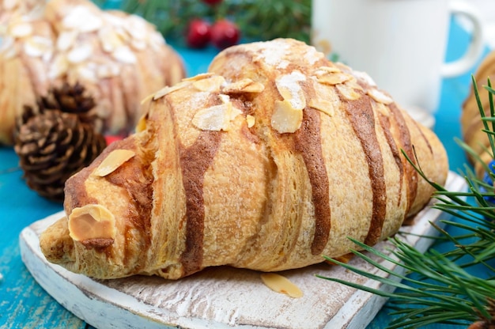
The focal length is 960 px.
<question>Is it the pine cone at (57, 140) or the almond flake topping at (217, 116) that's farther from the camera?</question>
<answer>pine cone</answer>
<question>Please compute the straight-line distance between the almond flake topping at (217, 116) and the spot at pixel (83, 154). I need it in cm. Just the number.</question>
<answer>11.3</answer>
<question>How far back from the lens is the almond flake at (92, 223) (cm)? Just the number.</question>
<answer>29.9</answer>
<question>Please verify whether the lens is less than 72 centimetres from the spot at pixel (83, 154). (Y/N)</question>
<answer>Y</answer>
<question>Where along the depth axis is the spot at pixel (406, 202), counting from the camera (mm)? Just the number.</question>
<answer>331</answer>
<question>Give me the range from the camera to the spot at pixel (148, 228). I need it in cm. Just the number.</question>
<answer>30.8</answer>
